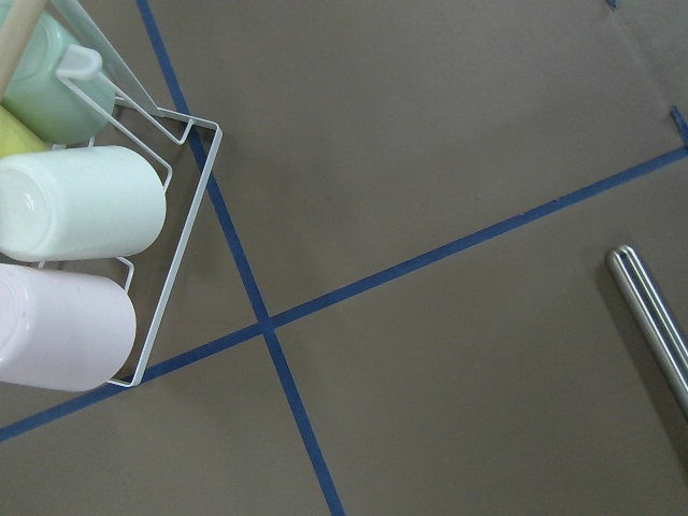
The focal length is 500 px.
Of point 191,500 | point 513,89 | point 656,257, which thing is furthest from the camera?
point 513,89

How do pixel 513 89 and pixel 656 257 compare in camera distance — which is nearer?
pixel 656 257

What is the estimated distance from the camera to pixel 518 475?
15.34 inches

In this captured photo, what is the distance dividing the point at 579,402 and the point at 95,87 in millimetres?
425

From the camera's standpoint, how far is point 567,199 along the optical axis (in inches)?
16.88

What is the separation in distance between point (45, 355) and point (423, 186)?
304 mm

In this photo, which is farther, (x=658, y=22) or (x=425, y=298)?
(x=658, y=22)

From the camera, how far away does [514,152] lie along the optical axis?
43.7 centimetres

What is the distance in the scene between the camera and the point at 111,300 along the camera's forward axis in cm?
31.1

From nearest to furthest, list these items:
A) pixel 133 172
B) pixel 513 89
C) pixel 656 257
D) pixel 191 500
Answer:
pixel 133 172 → pixel 191 500 → pixel 656 257 → pixel 513 89

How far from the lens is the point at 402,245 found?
423 mm

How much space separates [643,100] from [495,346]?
26.0 centimetres

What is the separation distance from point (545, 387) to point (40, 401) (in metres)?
0.41

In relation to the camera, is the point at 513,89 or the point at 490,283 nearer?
the point at 490,283

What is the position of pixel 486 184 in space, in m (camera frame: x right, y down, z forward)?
(0.122, -0.066, 0.432)

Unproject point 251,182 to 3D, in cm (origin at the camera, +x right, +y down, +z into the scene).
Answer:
(-8.1, -6.8, 43.4)

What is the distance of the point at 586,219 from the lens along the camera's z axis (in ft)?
1.40

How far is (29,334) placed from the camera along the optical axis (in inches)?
9.96

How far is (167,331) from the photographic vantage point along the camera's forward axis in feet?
1.35

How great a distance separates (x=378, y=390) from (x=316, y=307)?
0.08 metres

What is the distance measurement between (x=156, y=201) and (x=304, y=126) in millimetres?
164

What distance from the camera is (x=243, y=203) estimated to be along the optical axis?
0.43 m

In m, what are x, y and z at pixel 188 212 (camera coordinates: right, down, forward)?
(-0.134, -0.042, 0.429)
